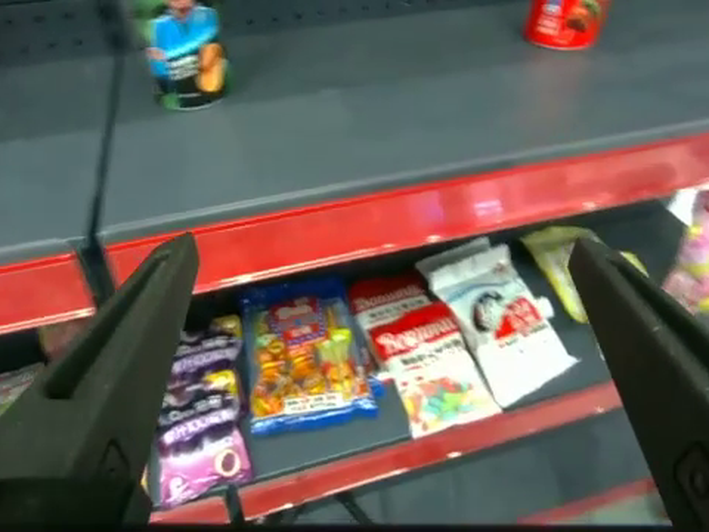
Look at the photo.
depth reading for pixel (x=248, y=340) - 68.5 centimeters.
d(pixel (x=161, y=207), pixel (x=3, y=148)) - 17.3 centimeters.
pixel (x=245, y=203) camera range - 30.1 centimeters.
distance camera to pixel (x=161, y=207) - 30.3 centimeters.
